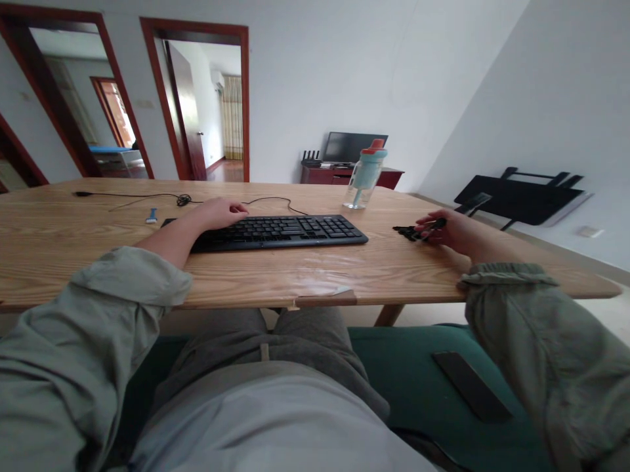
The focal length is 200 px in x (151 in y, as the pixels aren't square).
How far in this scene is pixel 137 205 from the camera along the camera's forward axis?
46.6 cm

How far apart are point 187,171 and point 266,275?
293.2 centimetres

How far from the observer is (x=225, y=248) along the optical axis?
34.9 cm

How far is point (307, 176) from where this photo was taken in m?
2.414

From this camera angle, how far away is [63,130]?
5.174 ft

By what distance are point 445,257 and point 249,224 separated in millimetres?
403

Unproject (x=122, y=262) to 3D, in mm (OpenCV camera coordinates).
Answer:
(-203, 37, 179)

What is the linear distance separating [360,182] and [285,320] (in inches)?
21.81

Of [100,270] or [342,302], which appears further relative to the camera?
[342,302]

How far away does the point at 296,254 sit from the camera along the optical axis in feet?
1.233

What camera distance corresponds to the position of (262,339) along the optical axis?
0.422m

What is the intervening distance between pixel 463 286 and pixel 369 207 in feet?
1.336

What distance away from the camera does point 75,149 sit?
71.24 inches

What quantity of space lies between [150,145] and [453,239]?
9.486 ft

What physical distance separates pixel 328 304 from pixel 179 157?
288.8cm

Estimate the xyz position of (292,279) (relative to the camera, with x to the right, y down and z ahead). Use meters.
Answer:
(-0.036, 0.088, 0.313)

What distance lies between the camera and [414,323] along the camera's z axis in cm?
104.5

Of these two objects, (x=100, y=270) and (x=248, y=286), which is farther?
(x=248, y=286)

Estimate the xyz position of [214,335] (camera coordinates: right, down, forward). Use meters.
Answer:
(-0.224, 0.295, 0.421)

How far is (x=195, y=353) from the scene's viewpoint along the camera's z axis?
14.21 inches
